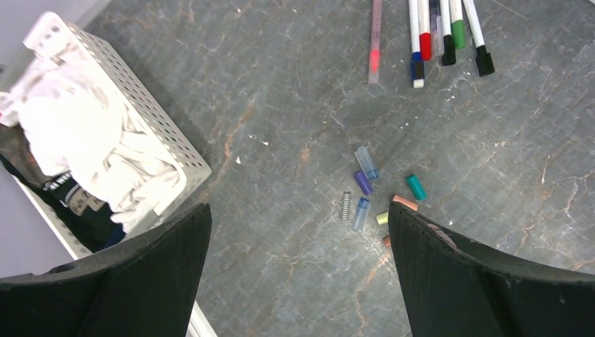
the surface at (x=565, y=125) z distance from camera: 336 mm
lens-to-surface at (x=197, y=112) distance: 437 mm
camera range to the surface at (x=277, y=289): 427 mm
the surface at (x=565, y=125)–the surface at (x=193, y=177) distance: 440 mm
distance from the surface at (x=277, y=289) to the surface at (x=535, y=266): 394 mm
